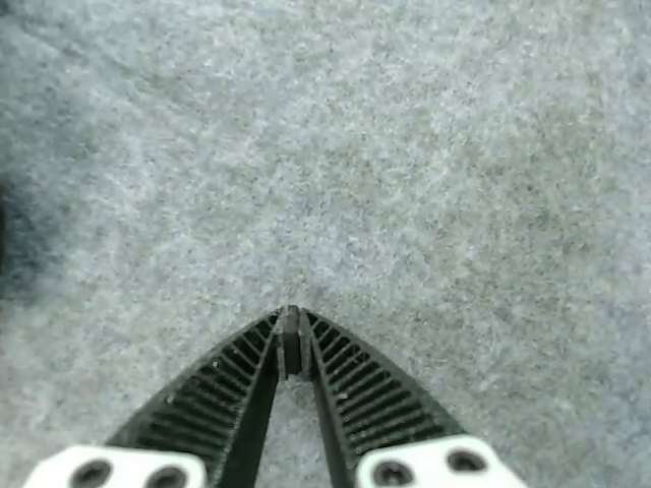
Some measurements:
In terms of distance from the camera, does the spot at pixel <381, 23> exceed the spot at pixel <226, 438>?
yes
depth of the spot at pixel <281, 161>
~13.7 centimetres
What depth would a depth sensor at the camera report for the spot at pixel <103, 48>?
~13.3 centimetres
the spot at pixel <535, 47> further than 8 centimetres from cam
yes
Is the spot at pixel <82, 153> nearer than 6.7 centimetres to the camera or not?
no
Kindly provide the distance between the spot at pixel <381, 23> and the spot at pixel <103, 48>.
~8.3 centimetres
What's the z-distance of the spot at pixel <156, 51> from the camera?
~13.4 centimetres
